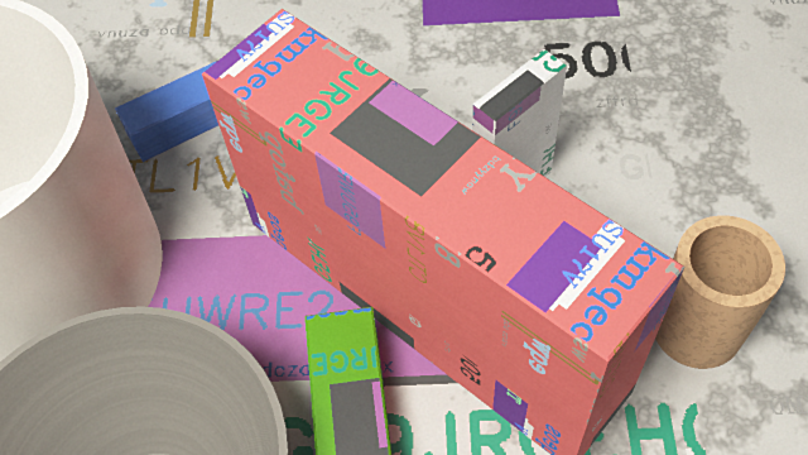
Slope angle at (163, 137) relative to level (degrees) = 90
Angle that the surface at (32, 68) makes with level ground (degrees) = 88
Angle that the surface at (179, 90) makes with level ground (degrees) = 0
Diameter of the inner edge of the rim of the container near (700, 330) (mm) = 28
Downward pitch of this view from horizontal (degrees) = 58
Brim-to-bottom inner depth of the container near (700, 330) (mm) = 50
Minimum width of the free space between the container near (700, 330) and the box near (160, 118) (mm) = 203
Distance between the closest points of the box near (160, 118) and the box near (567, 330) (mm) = 47
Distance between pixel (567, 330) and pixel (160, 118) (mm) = 226
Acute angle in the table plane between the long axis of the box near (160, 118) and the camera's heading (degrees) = 63
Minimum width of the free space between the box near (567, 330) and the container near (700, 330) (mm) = 21
